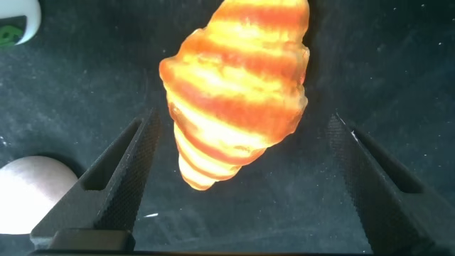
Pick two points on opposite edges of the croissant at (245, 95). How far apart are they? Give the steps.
Actual size ~ 7.2 cm
Endpoints: (166, 95), (304, 95)
Size in the image = 304 - 166 = 138 px
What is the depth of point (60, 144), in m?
0.197
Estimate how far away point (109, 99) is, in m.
0.168
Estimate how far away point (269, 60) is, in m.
0.105
